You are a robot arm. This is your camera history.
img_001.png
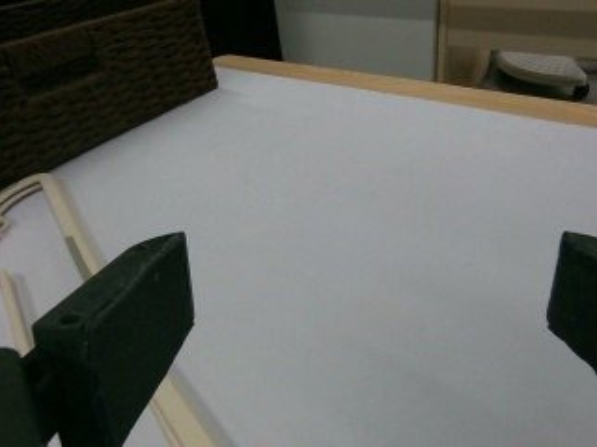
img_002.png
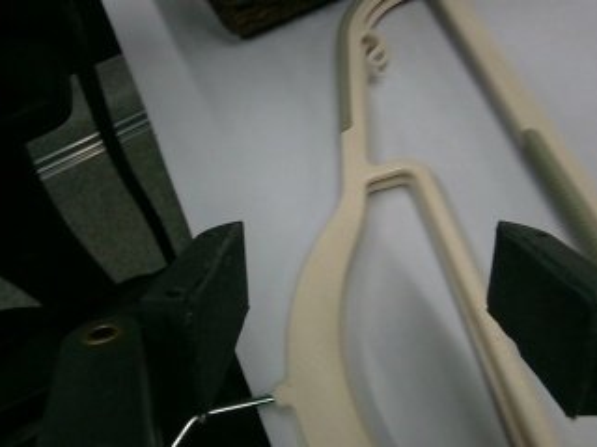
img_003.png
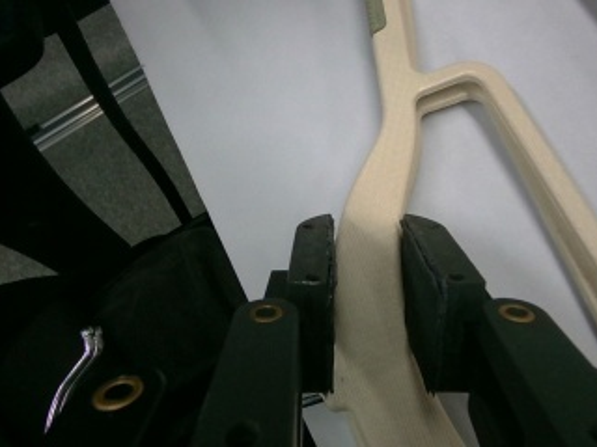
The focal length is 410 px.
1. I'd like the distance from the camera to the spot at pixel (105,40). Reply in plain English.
About 49.2 inches.
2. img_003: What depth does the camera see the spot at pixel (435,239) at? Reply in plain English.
It's 3.3 inches away.
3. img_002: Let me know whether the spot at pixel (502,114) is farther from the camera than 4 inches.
Yes
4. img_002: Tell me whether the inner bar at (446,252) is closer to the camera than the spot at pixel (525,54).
Yes
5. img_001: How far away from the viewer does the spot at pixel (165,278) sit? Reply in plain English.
Roughly 3.3 inches from the viewpoint.
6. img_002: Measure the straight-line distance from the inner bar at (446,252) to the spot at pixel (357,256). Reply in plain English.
About 1.3 inches, straight-line.
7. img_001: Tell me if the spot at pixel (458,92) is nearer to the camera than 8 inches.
No
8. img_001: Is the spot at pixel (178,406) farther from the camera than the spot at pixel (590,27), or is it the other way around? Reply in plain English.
The more distant is the spot at pixel (590,27).
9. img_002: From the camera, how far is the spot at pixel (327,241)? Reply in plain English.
The depth is 6.4 inches.
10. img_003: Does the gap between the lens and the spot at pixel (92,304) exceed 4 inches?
Yes
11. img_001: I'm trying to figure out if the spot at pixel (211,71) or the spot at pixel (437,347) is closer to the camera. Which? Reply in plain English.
The nearer one is the spot at pixel (437,347).
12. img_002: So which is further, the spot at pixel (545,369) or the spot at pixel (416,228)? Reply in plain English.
I'd go with the spot at pixel (416,228).
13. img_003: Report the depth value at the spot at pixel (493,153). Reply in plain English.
Somewhere near 4.6 inches.
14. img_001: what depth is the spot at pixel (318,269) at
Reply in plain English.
It's about 11.0 inches away.
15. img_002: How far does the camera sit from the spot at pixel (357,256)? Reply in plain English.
I'd estimate 6.3 inches.
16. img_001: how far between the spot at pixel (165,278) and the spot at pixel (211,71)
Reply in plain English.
About 21.0 inches, straight-line.
